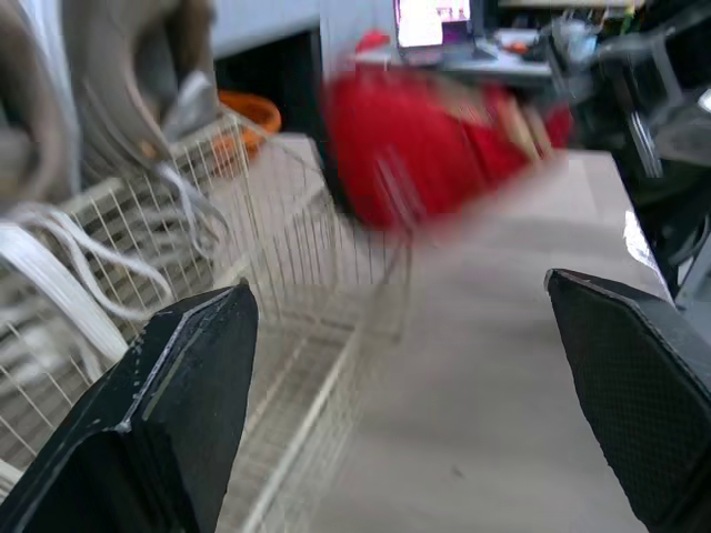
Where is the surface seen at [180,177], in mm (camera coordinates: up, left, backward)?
(51, 106, -258)

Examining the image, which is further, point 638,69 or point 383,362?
point 383,362

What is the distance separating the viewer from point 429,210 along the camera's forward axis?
162mm

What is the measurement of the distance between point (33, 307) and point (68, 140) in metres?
0.077

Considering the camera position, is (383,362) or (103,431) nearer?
(103,431)

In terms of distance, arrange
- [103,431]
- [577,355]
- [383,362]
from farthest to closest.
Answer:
1. [383,362]
2. [577,355]
3. [103,431]

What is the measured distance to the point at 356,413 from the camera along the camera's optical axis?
12.44 inches

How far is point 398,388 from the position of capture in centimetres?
33.3

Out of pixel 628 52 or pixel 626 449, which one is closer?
pixel 626 449

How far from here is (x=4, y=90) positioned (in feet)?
0.608

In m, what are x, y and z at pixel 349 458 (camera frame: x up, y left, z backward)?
(-0.129, 0.007, -0.288)

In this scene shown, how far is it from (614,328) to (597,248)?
1.491 ft

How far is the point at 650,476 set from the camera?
6.6 cm

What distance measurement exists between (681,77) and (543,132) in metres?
0.129

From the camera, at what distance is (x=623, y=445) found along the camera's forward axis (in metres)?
0.073

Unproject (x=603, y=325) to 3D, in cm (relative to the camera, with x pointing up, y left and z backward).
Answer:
(-1.1, -4.4, -7.8)

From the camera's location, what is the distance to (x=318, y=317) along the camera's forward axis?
39.6cm

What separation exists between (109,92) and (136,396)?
218 millimetres

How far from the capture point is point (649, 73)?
9.94 inches

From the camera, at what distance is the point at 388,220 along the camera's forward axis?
160 mm

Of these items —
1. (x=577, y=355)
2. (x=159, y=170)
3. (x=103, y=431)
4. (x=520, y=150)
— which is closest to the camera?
(x=103, y=431)

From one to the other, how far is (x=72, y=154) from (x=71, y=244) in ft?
0.154

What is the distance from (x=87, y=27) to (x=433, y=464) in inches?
12.43
